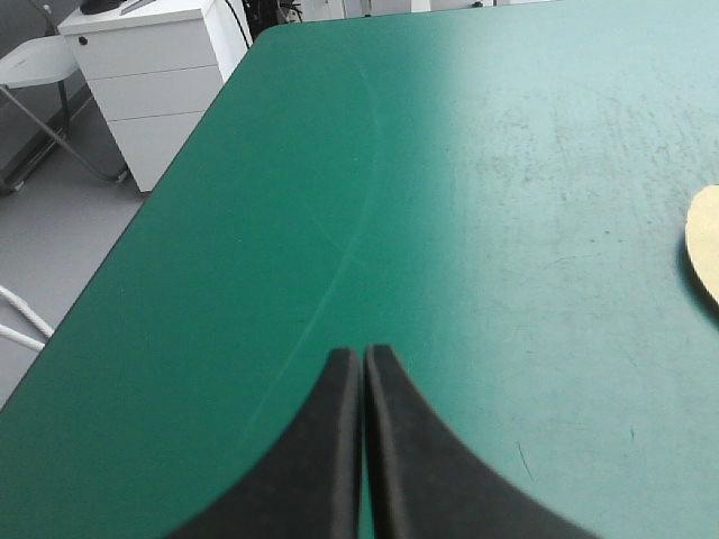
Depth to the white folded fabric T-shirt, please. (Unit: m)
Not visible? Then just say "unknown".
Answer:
unknown
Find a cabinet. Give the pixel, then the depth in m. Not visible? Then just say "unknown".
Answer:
145,67, 1.799 meters
